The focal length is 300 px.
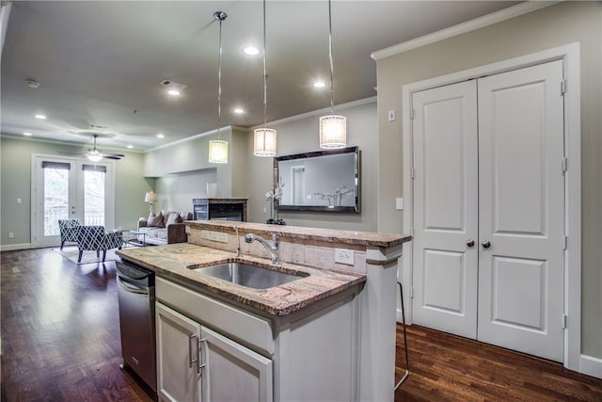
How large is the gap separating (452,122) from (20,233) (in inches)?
375

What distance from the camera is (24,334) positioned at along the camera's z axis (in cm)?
279

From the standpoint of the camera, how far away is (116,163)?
8.77 metres

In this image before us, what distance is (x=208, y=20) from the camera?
2.51 metres

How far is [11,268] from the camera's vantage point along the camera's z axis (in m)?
5.29

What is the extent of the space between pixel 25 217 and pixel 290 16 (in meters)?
8.47

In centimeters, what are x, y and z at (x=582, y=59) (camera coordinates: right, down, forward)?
(201, -101, 212)

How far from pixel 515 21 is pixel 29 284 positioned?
6.56 metres

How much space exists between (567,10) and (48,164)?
10081 mm

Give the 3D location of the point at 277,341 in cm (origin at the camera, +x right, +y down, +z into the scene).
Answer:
(-9, 53, 112)

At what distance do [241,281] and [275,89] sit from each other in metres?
2.96

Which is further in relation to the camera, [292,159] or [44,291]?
[292,159]

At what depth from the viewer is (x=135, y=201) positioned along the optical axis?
9.20m

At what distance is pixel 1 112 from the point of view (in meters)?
5.12

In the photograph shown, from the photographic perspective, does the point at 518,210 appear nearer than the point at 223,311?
No

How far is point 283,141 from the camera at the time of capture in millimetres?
5703

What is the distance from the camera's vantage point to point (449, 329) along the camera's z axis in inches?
107

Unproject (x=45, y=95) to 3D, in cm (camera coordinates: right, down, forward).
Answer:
(-371, -153, 432)

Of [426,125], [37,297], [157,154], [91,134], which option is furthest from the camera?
[157,154]

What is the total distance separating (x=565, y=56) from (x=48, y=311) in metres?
5.46

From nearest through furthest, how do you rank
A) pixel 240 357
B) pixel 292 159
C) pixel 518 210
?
pixel 240 357, pixel 518 210, pixel 292 159

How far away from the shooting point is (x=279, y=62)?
3.28m
